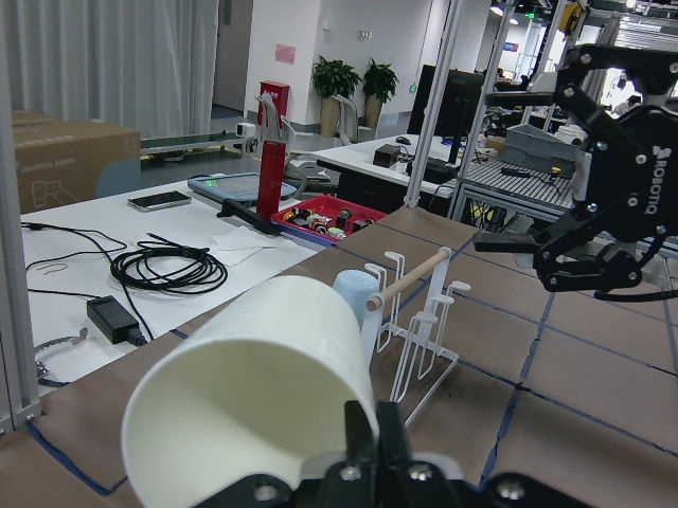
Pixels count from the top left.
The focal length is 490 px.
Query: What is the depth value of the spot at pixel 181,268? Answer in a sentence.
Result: That's 41.5 inches.
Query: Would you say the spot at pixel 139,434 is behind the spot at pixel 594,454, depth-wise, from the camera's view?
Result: no
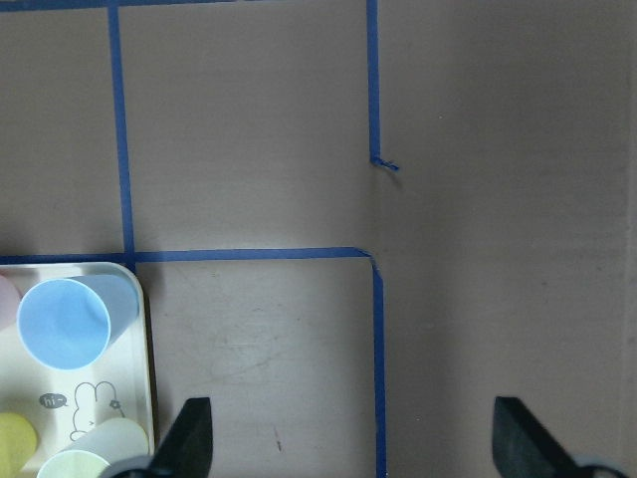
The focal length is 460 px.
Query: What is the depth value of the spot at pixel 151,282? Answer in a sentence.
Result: That's 17.8 inches.
